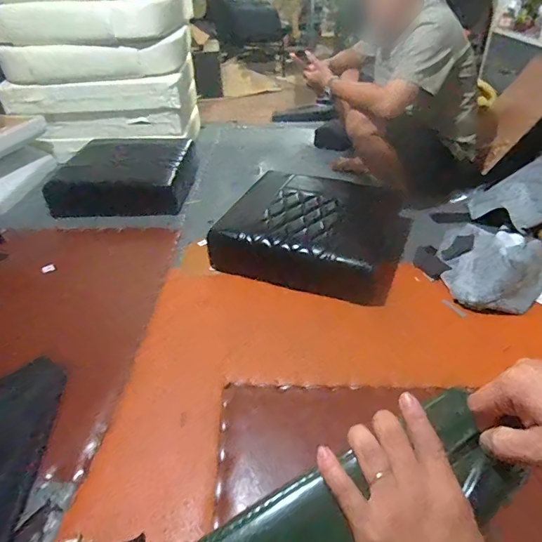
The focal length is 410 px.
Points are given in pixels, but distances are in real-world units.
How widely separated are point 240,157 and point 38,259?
39.11 inches

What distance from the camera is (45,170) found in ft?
6.434

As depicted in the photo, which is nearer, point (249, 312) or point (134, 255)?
point (249, 312)

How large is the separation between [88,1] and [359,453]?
2.057 meters

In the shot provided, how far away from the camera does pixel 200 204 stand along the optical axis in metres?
1.642

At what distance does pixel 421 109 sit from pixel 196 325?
0.993 metres

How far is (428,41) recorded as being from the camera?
1218 millimetres

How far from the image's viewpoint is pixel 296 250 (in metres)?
1.160

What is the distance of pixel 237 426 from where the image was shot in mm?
886

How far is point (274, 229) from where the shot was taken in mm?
1185

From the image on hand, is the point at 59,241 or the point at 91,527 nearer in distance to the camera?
the point at 91,527

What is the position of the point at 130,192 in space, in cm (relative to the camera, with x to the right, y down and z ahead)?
(-59.0, -33.0, 171.6)

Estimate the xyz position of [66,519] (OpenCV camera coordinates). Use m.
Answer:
(-0.371, 0.451, 0.738)

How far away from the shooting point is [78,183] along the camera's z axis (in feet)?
5.437

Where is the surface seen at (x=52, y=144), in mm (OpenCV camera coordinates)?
(-1058, -613, 1972)

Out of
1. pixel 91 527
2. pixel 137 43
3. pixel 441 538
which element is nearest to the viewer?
pixel 441 538

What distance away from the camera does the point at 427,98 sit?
129.4 centimetres

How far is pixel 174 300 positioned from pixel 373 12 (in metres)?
1.220

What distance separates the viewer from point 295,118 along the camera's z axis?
2367 mm

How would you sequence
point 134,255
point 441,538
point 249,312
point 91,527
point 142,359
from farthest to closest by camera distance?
point 134,255, point 249,312, point 142,359, point 91,527, point 441,538

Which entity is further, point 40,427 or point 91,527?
point 40,427

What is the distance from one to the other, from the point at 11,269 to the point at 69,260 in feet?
0.573

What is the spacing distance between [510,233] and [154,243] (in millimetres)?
1213
